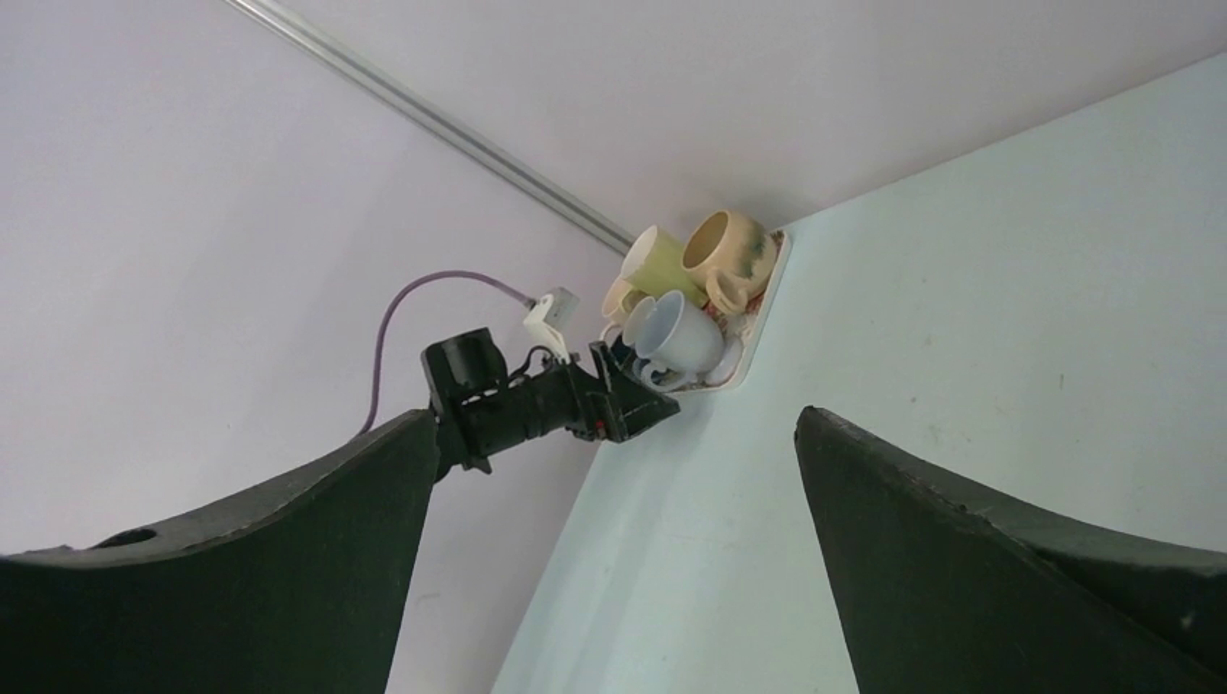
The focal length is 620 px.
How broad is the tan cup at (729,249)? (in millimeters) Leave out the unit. 109
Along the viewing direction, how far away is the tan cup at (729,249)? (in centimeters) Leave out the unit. 69.2
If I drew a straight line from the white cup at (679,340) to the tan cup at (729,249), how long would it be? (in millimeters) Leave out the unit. 119
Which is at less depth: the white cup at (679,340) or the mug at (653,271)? white cup
